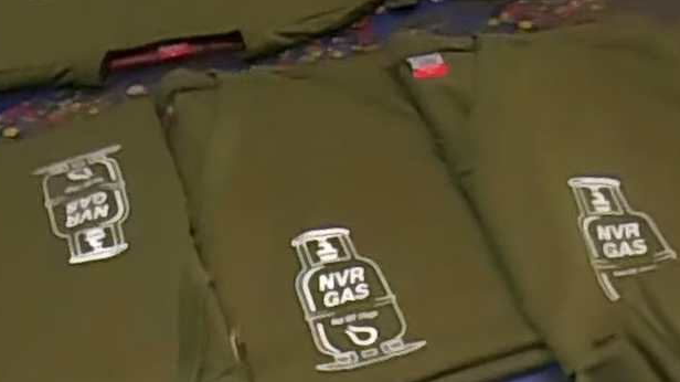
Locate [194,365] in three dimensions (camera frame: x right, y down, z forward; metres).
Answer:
(-0.093, 0.113, 0.553)

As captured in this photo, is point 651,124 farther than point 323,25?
No

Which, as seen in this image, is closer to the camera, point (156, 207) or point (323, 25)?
point (156, 207)

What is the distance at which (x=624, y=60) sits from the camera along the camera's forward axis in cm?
78.2

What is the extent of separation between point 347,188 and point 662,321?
245 mm

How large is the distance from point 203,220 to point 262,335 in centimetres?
11.2

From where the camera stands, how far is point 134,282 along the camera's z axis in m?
0.622

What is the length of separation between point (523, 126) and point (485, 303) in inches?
6.42

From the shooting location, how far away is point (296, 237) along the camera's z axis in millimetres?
652

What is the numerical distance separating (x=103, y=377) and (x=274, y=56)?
0.377 metres

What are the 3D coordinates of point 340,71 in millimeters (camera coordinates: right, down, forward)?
(0, -108, 794)

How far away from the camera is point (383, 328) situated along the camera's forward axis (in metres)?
0.600

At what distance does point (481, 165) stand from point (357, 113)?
0.118 metres

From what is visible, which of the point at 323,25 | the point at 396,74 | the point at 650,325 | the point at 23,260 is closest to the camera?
the point at 650,325

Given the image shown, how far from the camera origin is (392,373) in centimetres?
57.7

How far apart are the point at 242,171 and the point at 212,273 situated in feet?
0.344

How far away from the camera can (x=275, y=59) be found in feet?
2.726

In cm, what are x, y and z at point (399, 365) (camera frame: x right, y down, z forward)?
(3.9, 11.6, 58.0)

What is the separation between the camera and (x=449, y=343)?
0.587 m

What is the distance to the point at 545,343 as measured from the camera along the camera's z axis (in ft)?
1.884

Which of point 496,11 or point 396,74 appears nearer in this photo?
point 396,74

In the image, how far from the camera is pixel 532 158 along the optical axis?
26.71 inches

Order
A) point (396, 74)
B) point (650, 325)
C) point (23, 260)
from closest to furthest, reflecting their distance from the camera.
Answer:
point (650, 325) < point (23, 260) < point (396, 74)
